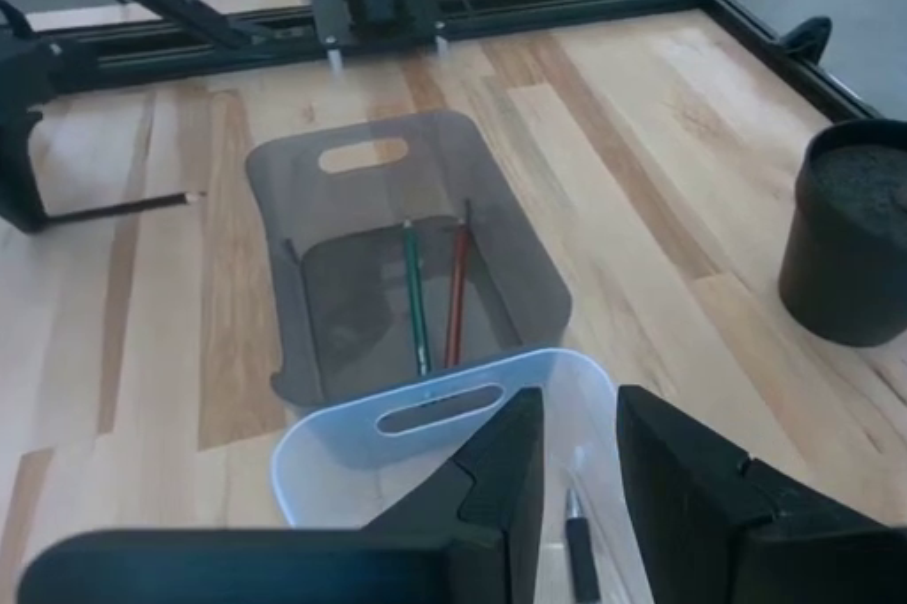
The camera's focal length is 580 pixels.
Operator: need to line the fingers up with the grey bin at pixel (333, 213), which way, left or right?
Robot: left
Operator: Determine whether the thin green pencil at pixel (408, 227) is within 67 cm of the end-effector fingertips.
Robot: Yep.
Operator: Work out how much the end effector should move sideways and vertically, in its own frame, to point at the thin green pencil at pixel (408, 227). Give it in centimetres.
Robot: 9.6 left / 3.6 down
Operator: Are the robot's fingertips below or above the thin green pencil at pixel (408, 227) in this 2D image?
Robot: Below.
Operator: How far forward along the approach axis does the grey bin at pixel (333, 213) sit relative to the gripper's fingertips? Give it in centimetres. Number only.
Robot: 29.6
